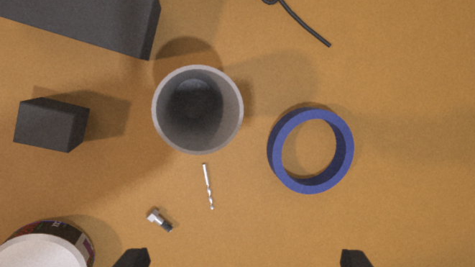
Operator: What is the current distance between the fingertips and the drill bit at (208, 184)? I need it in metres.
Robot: roughly 0.212 metres
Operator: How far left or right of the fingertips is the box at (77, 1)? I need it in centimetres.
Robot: 12.8 centimetres left
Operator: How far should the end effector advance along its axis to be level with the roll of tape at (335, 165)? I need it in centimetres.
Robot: roughly 20.6 centimetres
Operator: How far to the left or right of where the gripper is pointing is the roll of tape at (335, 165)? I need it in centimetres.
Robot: 9.2 centimetres right
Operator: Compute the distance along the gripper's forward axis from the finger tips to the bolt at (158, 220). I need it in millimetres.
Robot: roughly 144 millimetres
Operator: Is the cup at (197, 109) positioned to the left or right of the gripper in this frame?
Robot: left
